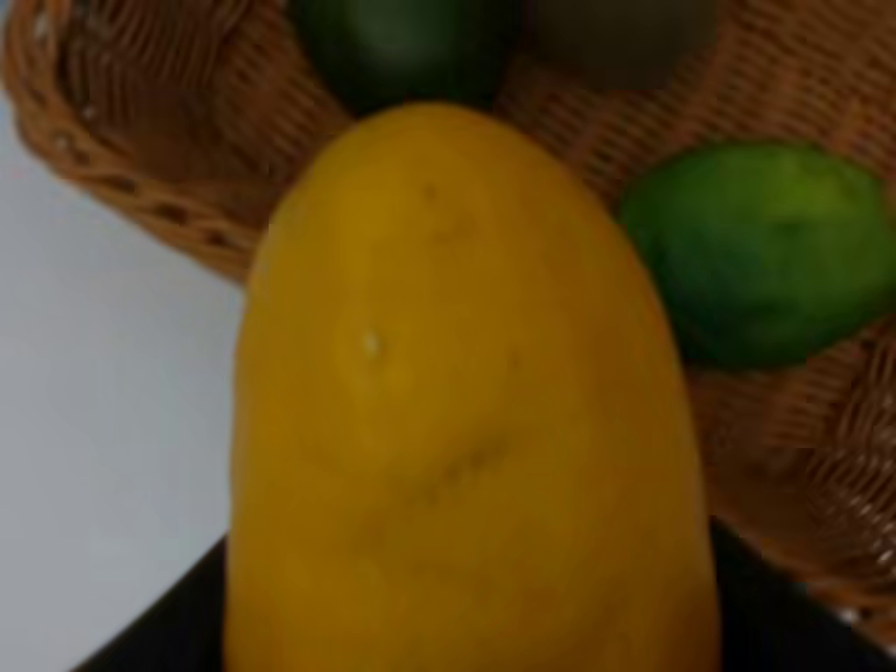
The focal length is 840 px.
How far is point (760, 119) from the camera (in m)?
0.287
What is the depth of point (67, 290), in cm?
27.6
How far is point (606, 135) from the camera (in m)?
0.281
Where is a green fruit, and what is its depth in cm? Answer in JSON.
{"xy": [766, 241], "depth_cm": 22.3}
